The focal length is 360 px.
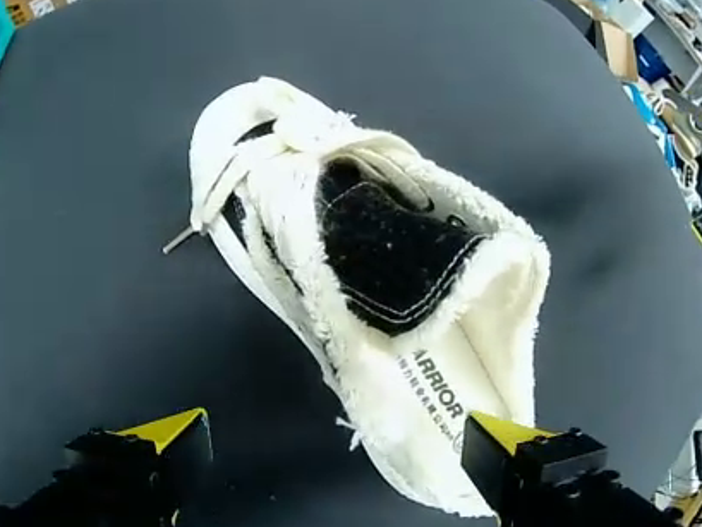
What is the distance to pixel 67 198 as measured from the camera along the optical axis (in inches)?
6.93

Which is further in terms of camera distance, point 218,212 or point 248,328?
point 248,328

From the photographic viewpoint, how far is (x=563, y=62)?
373 mm

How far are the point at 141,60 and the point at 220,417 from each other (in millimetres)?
267

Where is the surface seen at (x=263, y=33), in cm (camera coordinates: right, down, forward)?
(-7.0, -19.4, 25.4)

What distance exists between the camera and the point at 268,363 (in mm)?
178

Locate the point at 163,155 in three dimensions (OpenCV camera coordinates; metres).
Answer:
(-0.116, -0.070, 0.200)

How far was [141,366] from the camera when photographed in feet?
0.53

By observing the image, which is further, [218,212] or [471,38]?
[471,38]

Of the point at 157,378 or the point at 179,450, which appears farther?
the point at 157,378

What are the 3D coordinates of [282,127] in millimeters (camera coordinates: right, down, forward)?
(-27, -54, 135)

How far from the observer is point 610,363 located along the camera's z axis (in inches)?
9.25

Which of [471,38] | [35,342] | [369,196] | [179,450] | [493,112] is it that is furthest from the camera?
[471,38]

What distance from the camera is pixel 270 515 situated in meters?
0.15

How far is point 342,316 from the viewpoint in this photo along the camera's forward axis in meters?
0.10

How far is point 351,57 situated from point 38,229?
26.2 centimetres

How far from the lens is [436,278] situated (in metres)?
0.09

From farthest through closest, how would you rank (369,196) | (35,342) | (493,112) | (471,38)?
1. (471,38)
2. (493,112)
3. (35,342)
4. (369,196)

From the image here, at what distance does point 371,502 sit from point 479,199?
0.531 ft

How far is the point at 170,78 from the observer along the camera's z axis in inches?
8.65

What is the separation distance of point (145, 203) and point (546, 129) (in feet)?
1.12

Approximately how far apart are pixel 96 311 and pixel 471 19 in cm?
45.7
